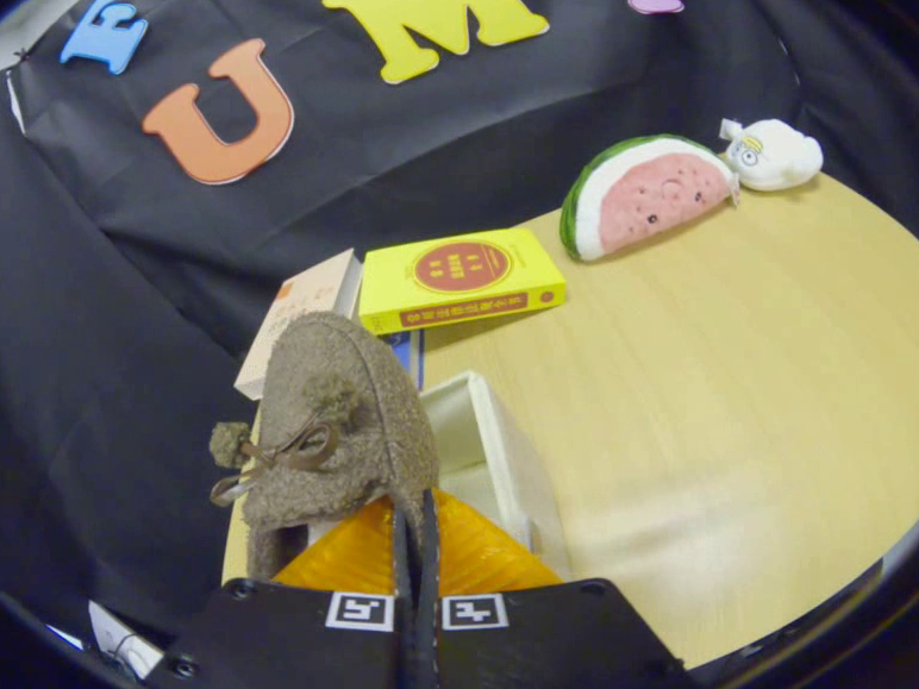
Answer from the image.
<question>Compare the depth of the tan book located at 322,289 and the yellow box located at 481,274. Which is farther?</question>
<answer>the tan book</answer>
